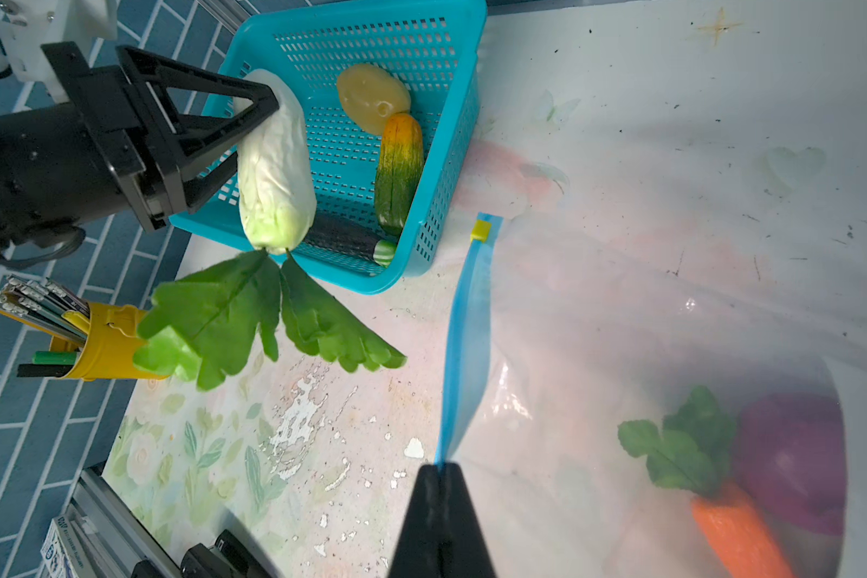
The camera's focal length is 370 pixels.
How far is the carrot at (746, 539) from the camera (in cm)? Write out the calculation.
True size ≈ 3.7 cm
Endpoints: (718, 557), (768, 527)
Size in the image = √((768 - 718)² + (557 - 527)²) = 58 px
Depth = focal length · true size / size in the image = 370 · 3.7 / 58 = 23.6 cm
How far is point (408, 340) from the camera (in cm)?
38.5
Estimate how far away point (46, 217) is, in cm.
17.4
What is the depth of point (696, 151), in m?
0.311
